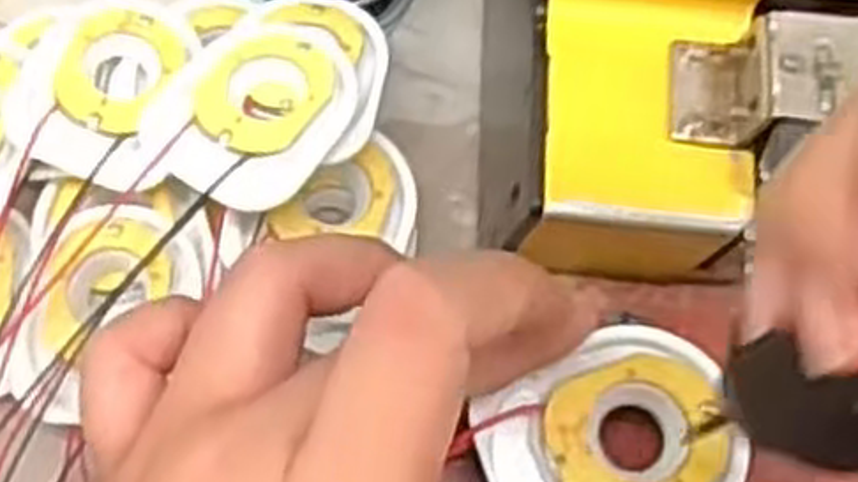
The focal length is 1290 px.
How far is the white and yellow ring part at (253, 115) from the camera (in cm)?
34.9
